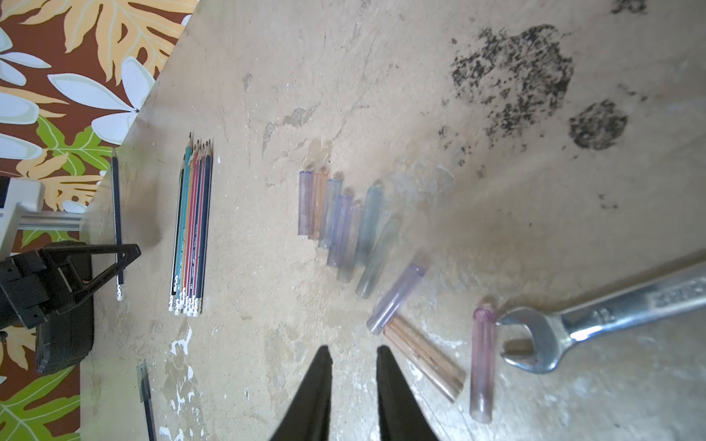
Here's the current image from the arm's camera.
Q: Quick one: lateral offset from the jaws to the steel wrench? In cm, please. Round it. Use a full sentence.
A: For the fingers to line up with the steel wrench, the hand should shift 10 centimeters to the right.
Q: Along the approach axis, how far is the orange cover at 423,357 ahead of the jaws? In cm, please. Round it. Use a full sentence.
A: Along where the gripper points, the separation between its tips and the orange cover at 423,357 is 3 centimeters.
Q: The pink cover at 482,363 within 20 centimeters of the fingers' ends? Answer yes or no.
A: Yes
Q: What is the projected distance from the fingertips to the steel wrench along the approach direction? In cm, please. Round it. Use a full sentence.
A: Depth-wise, along the approach, the steel wrench lies in front of the fingers by 1 centimeter.
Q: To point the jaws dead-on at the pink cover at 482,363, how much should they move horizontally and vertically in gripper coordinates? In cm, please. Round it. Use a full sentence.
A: Aligning the claw with the pink cover at 482,363 in gripper coordinates takes 7 centimeters to the right and 3 centimeters down.
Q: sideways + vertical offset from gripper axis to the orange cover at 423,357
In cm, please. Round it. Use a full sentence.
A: The sideways and vertical offset from the gripper's axis to the orange cover at 423,357 is 4 centimeters to the right and 4 centimeters down.
